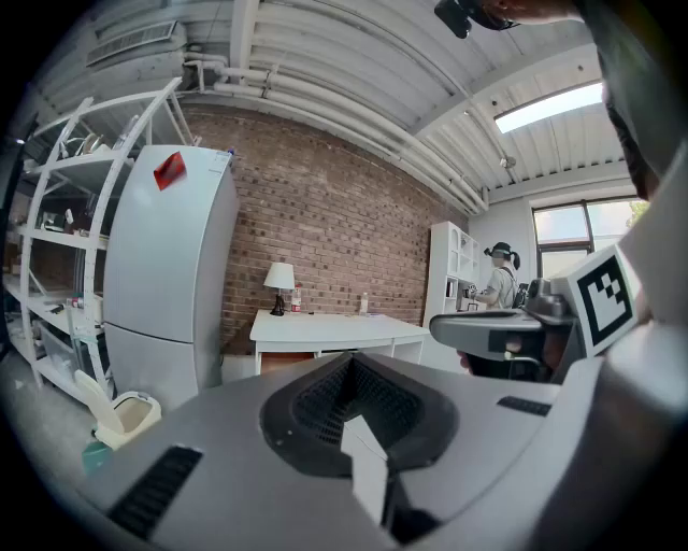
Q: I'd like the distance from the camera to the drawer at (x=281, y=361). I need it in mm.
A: 802
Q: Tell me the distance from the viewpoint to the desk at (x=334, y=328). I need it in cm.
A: 96.0
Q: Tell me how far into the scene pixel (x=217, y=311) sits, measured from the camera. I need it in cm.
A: 87.9
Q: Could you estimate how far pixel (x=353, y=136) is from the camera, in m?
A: 1.328
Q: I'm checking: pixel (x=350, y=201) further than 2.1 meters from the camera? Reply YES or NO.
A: NO
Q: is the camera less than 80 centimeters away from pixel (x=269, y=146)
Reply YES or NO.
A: NO
